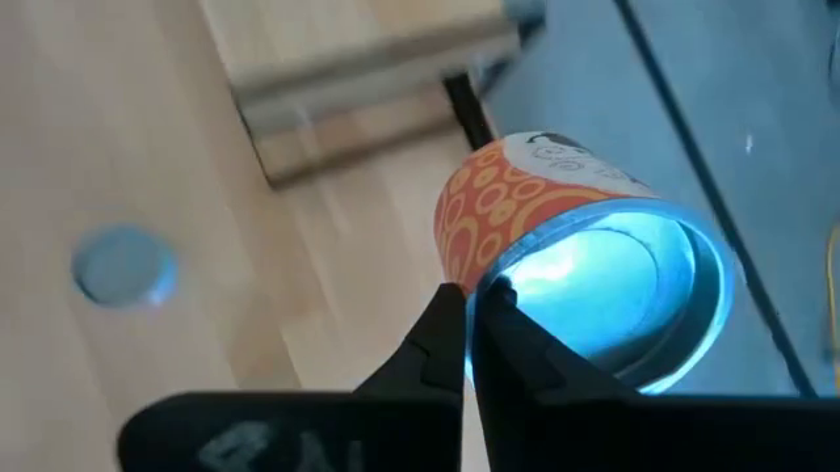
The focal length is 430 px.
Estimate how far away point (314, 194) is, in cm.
39.8
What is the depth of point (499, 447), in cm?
7.5
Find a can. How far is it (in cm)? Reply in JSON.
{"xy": [613, 261], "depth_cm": 11.7}
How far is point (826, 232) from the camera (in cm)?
171.8
